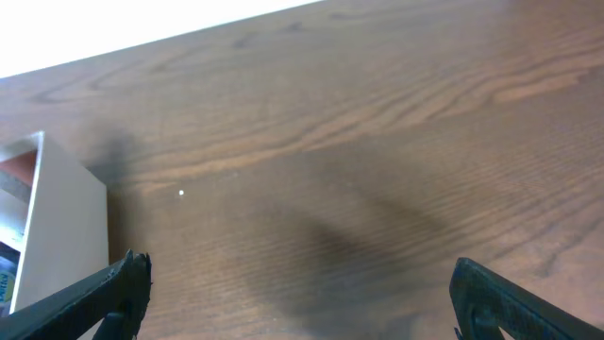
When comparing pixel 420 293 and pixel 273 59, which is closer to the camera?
pixel 420 293

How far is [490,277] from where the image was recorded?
7.9cm

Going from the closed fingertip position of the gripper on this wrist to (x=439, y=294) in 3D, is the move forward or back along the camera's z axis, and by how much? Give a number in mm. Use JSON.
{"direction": "forward", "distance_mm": 138}

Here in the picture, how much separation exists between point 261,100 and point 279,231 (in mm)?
195

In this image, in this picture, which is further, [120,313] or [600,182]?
[600,182]

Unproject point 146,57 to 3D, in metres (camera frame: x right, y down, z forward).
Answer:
(-0.262, -0.192, 0.523)

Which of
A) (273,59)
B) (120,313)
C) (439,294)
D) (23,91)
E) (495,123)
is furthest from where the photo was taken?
(23,91)

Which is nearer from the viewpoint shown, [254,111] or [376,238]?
[376,238]

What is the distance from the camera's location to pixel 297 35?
495 millimetres

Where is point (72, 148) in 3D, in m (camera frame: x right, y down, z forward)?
(-0.298, -0.026, 0.399)

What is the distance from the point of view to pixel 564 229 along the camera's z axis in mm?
250

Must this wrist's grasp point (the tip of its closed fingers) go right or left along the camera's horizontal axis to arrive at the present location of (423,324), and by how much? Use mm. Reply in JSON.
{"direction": "right", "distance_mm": 91}

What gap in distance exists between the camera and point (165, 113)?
418 mm

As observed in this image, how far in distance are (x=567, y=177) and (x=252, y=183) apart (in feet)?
0.981

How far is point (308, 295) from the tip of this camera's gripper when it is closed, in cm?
16.6

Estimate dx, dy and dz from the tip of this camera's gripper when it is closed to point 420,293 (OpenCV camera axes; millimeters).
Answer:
(94, 61, 141)

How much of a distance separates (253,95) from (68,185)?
233 millimetres

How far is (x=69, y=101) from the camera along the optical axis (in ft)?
1.544

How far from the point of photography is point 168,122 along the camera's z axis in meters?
0.406

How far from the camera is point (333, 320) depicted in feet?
0.763

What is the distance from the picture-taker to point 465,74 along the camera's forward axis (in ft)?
1.253

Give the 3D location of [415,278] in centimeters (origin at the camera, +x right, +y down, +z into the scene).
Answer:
(9.3, 8.7, 24.3)

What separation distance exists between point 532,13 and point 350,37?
0.264 metres

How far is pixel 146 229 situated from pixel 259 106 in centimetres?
19.7

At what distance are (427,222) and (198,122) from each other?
296mm

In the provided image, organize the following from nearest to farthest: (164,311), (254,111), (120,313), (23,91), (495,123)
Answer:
(120,313), (164,311), (495,123), (254,111), (23,91)

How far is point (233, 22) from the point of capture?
55.8 centimetres
